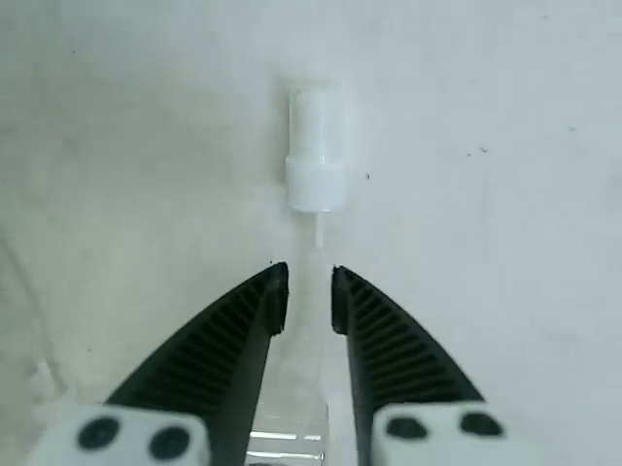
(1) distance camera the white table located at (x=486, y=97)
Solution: 15.4 centimeters
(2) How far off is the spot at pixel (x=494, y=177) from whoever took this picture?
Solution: 16.7 centimeters
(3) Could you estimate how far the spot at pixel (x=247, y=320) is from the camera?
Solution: 11.2 centimeters
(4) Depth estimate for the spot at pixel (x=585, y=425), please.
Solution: 22.0 centimeters
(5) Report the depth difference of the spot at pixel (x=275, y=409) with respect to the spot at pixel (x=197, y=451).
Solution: 15.5 centimeters
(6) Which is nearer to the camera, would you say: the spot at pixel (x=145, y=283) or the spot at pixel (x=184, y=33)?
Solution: the spot at pixel (x=184, y=33)
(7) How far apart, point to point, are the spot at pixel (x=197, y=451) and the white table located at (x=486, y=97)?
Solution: 14.1 centimeters
